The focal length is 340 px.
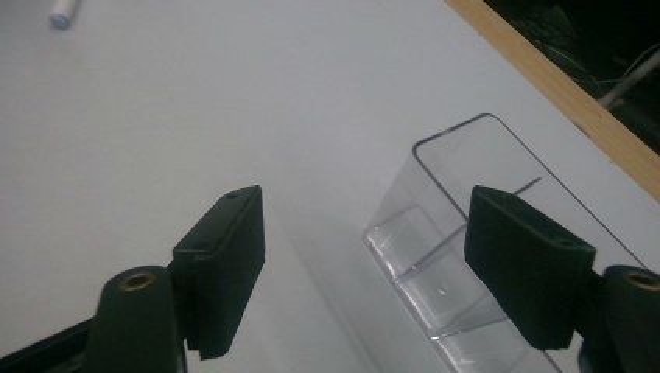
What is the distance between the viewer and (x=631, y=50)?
4.555 feet

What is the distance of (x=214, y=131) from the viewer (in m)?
0.266

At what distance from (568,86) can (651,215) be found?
18.2cm

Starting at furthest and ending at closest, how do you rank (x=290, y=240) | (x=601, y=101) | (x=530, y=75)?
(x=601, y=101) > (x=530, y=75) > (x=290, y=240)

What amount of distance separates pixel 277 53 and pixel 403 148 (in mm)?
153

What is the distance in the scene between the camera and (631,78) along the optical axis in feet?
4.409

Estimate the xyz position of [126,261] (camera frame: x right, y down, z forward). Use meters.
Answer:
(-0.123, 0.046, 0.205)

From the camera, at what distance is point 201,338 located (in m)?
0.066

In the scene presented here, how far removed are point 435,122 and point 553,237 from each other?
10.32 inches

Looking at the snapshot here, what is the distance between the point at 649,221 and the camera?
0.306 meters

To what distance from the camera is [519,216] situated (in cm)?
8.1

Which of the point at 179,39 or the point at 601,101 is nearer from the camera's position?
the point at 179,39

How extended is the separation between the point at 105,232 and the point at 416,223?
7.47 inches

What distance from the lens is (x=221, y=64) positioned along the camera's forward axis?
0.306m

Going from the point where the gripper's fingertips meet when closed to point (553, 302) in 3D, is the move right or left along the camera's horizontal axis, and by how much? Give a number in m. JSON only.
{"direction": "right", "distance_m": 0.039}

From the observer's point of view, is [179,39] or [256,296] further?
[179,39]

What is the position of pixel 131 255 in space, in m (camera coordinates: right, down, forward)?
(-0.122, 0.043, 0.207)

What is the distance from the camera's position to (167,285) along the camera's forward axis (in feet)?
0.199

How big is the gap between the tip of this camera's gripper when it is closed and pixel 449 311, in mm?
123

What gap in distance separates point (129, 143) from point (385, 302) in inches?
8.41

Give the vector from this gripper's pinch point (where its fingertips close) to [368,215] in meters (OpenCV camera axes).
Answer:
(0.020, 0.015, 0.142)

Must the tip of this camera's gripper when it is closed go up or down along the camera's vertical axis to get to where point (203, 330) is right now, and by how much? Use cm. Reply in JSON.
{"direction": "down", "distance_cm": 2.2}

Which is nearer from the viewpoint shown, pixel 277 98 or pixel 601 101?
pixel 277 98

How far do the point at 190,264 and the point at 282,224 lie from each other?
17.3cm

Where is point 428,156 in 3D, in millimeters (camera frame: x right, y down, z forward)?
(52, -16, 178)

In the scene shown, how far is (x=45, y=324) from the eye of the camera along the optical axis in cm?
18.1

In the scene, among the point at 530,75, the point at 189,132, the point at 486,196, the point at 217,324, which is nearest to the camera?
the point at 217,324
